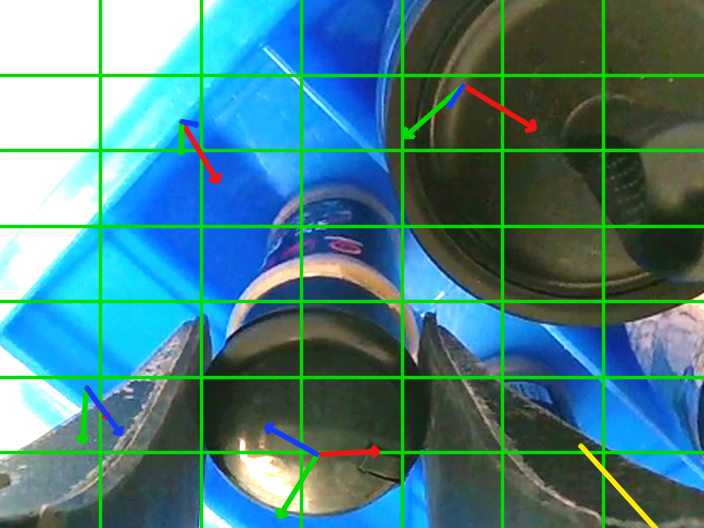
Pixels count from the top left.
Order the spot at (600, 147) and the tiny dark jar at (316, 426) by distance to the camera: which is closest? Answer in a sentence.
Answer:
It looks like the spot at (600, 147) is nearer.
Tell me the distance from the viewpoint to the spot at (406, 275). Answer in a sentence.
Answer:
The spot at (406, 275) sits about 232 mm away.
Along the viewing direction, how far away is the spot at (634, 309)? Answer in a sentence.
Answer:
I'd say 115 mm.
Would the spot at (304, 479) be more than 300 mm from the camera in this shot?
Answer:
No
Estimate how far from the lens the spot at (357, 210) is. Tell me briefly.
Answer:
199 mm, roughly.
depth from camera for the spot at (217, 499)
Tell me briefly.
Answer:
Approximately 172 mm.
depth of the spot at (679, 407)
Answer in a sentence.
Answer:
Its depth is about 159 mm.
